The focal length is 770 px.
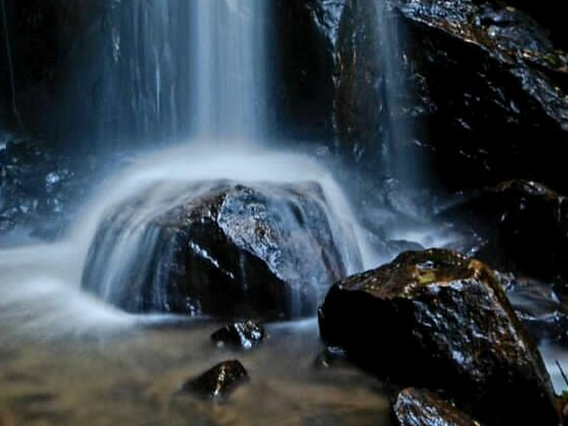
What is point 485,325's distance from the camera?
463cm

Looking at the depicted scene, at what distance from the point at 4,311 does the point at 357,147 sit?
14.4 ft

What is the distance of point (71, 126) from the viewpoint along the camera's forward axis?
10.0 m

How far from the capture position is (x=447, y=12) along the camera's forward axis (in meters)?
8.56

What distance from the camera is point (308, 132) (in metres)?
9.01

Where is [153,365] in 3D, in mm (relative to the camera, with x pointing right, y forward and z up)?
(-875, 5071, -1019)

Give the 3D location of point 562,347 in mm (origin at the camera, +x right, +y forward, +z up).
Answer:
(2011, 5776, -977)

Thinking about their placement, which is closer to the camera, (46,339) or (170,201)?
(46,339)

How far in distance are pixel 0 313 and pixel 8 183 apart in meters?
3.39

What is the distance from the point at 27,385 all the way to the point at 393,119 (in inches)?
208

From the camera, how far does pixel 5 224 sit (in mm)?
8346

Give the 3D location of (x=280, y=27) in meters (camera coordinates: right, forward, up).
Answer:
(-0.05, 8.93, 2.15)

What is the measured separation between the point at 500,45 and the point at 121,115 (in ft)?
15.1

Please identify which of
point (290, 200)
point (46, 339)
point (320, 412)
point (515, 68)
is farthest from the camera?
point (515, 68)

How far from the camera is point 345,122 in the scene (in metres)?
8.77

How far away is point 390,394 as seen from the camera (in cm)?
471

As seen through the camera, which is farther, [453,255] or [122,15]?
[122,15]

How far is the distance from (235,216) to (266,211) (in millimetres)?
278

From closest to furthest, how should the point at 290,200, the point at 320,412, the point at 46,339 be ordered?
the point at 320,412 → the point at 46,339 → the point at 290,200

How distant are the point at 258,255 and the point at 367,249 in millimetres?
1677

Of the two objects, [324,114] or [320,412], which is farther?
[324,114]

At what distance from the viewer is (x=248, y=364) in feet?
16.8

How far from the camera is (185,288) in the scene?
5958 millimetres
